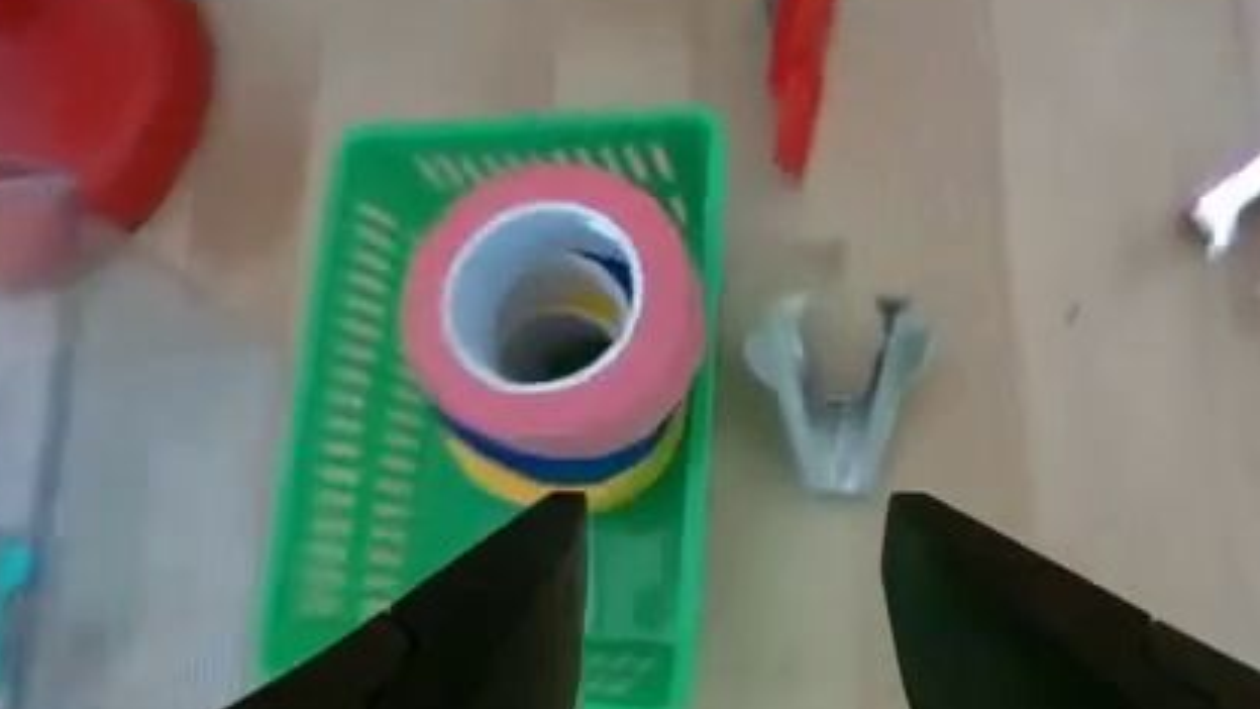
Query: Check whether the tape at pixel (x=561, y=395) measures more than 5 inches from side to side. True or false?
Result: false
Query: which one closer to camera, the green basket at pixel (x=380, y=507) or the tape at pixel (x=561, y=395)?
Result: the tape
